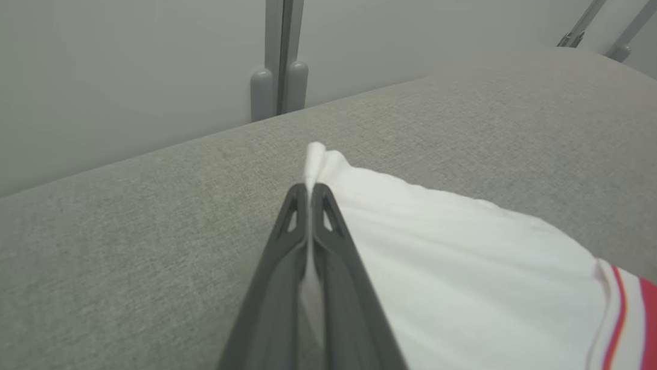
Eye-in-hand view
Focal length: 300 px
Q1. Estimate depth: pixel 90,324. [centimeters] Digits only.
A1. 11.9

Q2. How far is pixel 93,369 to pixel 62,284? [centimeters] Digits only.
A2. 4.5

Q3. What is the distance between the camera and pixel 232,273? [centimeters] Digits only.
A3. 14.0

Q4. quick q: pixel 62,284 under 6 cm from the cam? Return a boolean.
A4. false

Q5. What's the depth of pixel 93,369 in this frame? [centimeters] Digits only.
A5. 10.9

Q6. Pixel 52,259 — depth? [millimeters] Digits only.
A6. 136

